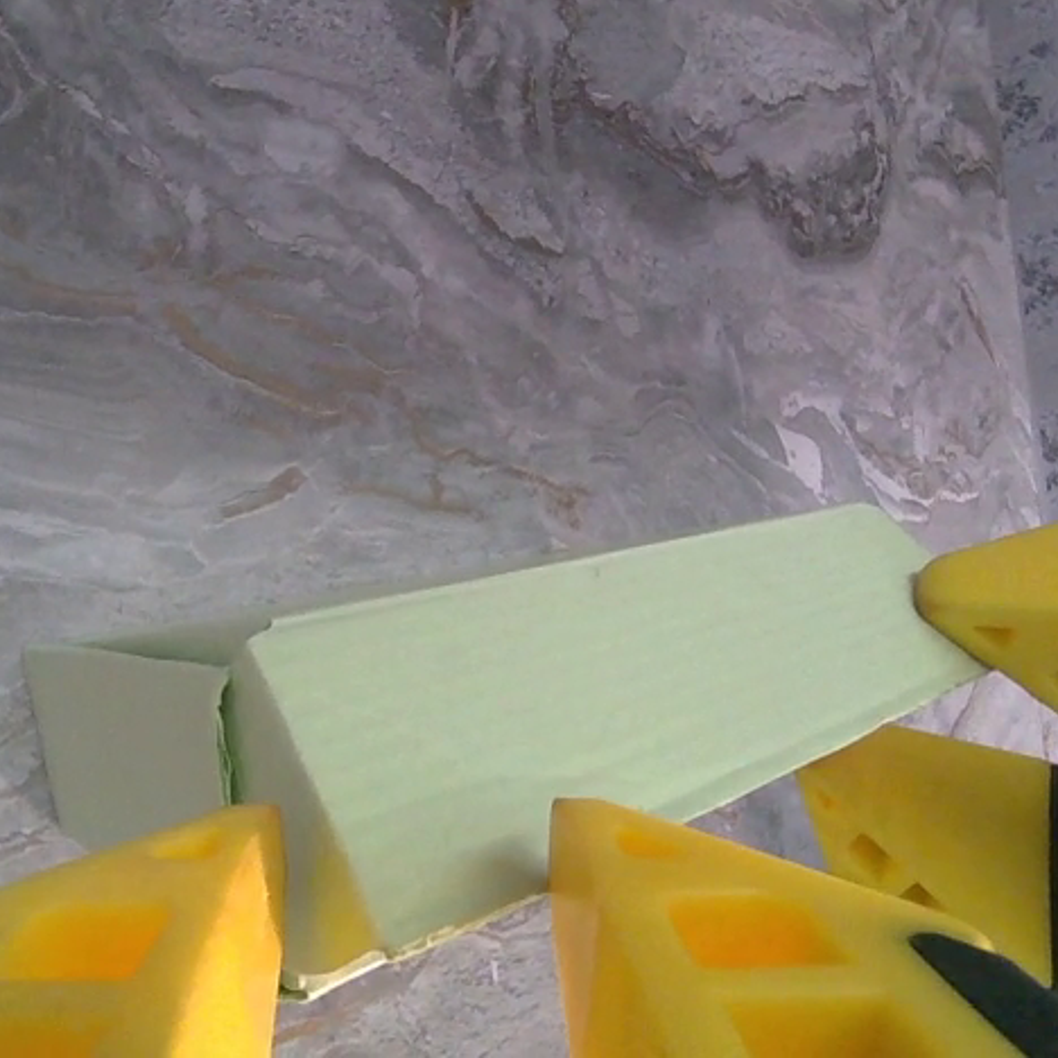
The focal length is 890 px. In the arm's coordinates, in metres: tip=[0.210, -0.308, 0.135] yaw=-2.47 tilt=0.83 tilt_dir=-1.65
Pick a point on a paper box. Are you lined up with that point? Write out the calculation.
Paper box: at (417, 724)
Where the gripper would land, going straight down: (412, 850)
Gap right in the picture ≈ 0.007 m
Gap up in the picture ≈ 0.011 m
Picture right, in the arm's axes = (cos(yaw), sin(yaw)) = (cos(-2.47), sin(-2.47)) = (-0.783, -0.622)
Picture up, in the arm's axes = (-sin(yaw), cos(yaw)) = (0.622, -0.783)
Move = gap right * picture right + gap up * picture up = 0.007 * (-0.783, -0.622) + 0.011 * (0.622, -0.783) = (0.001, -0.013) m
Target = tip + move = (0.210, -0.308) + (0.001, -0.013) = (0.211, -0.321) m
Length of the move = sqrt(0.001^2 + (-0.013)^2) = 0.013 m
Lined up (within 0.02 m)? 0.013 < 0.02, so yes
